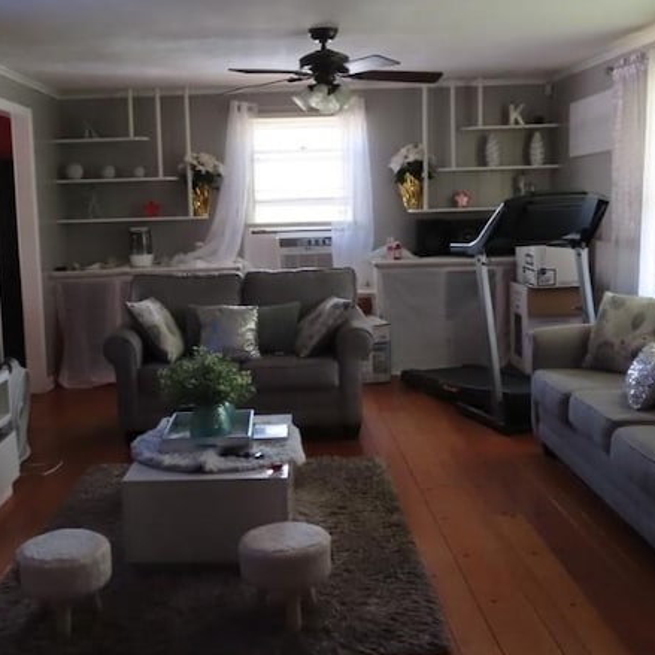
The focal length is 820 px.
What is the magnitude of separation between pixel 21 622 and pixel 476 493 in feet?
7.02

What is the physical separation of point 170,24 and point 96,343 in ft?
9.34

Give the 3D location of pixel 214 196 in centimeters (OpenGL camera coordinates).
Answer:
(-95, 110, -682)

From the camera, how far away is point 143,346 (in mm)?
4828

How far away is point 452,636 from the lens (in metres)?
2.71

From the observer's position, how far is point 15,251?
6023mm

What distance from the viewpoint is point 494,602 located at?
2.94 metres

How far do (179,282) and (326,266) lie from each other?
1784 millimetres

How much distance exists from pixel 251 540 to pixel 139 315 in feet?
7.92

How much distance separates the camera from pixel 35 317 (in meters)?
5.98

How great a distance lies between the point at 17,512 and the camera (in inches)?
148

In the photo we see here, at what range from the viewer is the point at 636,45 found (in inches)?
207

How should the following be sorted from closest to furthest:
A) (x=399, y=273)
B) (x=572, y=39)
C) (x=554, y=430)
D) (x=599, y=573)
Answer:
(x=599, y=573), (x=554, y=430), (x=572, y=39), (x=399, y=273)

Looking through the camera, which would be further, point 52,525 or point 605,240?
point 605,240

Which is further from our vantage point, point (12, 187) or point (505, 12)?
point (12, 187)

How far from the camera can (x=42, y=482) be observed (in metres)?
4.15

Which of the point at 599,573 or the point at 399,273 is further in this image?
the point at 399,273

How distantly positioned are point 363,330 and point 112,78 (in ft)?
9.38

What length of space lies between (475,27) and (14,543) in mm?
3596

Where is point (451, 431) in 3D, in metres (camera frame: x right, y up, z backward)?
(0.73, -0.62, -4.97)

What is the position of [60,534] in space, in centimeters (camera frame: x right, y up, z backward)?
(-91, -71, -277)

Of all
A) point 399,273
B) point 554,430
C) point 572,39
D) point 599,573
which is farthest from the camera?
point 399,273

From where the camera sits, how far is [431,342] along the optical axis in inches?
255
